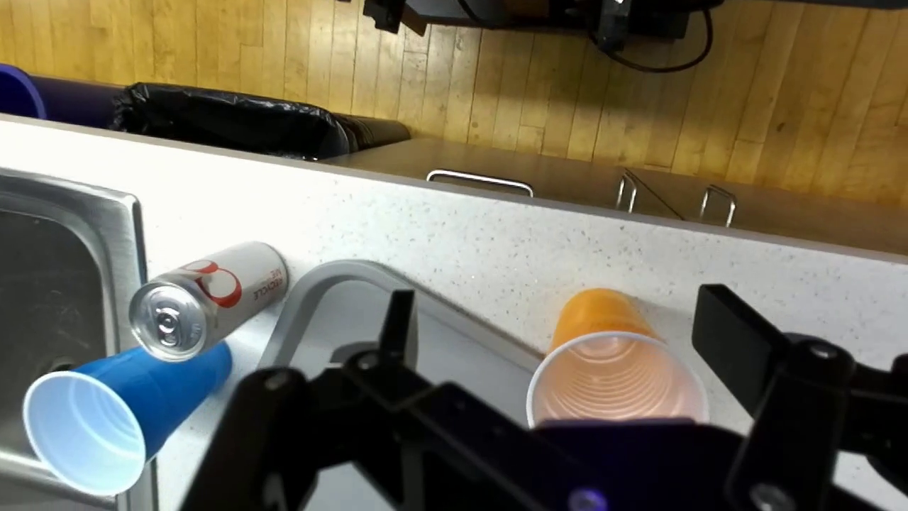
Would you say the drink can near (200, 299) is wider than 9 cm? Reply YES or NO.
Answer: NO
Find the distance between the blue cup near (99, 410) and the camera. [cm] Reply in plain English.
Answer: Estimated at 39.1 cm.
In terms of depth, which comes first from the camera: the orange cup near (613, 377) or the grey tray near (332, 316)? Reply in plain English.
Answer: It's the orange cup.
How long is the drink can near (200, 299) please? [cm] Reply in plain English.
Answer: Around 11.1 cm, longest side.
